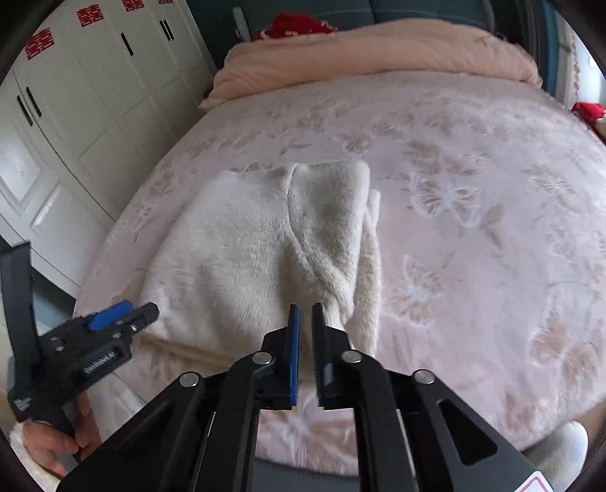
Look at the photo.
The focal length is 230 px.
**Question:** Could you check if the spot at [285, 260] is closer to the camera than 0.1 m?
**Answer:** no

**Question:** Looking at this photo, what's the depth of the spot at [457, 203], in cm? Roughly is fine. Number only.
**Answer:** 25

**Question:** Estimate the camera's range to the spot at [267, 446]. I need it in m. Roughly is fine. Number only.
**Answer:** 0.15

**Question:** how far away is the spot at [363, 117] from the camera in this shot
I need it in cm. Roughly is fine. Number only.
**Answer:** 44

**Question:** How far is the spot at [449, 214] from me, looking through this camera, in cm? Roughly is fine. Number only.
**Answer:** 25

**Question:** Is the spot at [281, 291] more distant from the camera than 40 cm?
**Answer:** no

